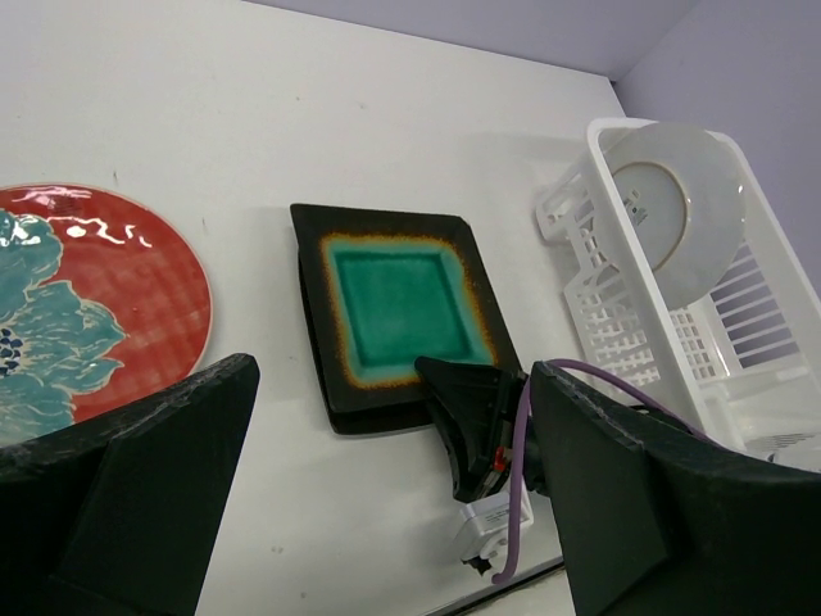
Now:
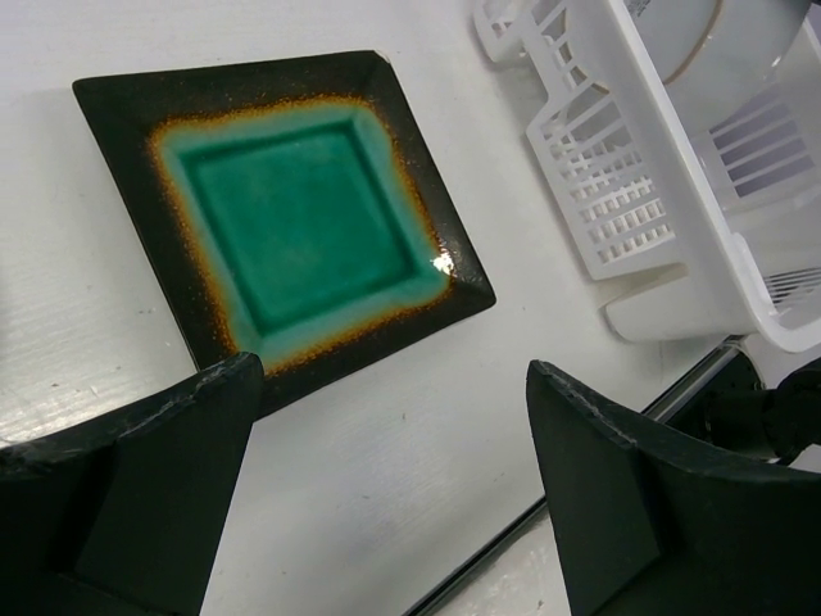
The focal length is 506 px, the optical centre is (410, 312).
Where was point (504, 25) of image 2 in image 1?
[557, 216]
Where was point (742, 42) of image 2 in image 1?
[709, 250]
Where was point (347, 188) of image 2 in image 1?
[429, 293]
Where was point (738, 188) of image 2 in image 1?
[741, 360]
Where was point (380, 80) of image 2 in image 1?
[462, 234]
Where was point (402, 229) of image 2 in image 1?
[460, 327]
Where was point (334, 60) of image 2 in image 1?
[438, 217]
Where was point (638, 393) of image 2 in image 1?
hidden
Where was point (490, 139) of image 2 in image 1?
[535, 286]
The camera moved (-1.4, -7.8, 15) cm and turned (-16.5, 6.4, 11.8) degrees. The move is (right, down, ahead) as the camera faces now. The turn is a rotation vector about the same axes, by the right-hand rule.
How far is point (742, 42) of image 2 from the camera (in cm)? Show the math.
Match in image 1: (709, 250)
Lens distortion: small
With the camera's turn undone = (709, 250) rotated by (16.5, -6.4, -11.8) degrees = (627, 43)
Shift in x = 627 − 742 = -115 px
Pixels from centre = 627 − 410 = 217 px
Depth = (focal length × move right − pixels from centre × move ahead) ÷ shift = (506 × (-1.4) − 217 × 15) ÷ (-115) = (-708.4 − 3255) ÷ (-115) = -3963.4 ÷ (-115) = 34.5 cm
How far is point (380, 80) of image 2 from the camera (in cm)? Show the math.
Match in image 1: (462, 234)
Lens distortion: small
With the camera's turn undone = (462, 234) rotated by (16.5, -6.4, -11.8) degrees = (373, 71)
Shift in y = 71 − 80 = -9 px, too small to triangulate
Depth by eye ≈ 36.4 cm
